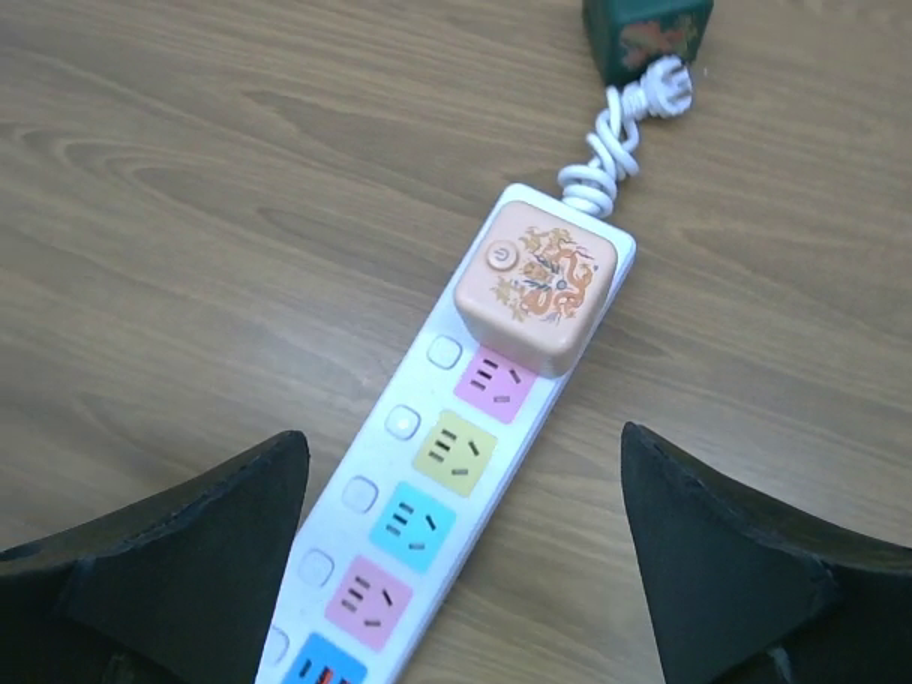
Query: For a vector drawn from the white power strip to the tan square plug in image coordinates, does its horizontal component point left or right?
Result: Right.
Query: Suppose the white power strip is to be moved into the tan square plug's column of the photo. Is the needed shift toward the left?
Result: No.
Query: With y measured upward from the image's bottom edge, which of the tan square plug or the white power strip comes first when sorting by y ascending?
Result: The white power strip.
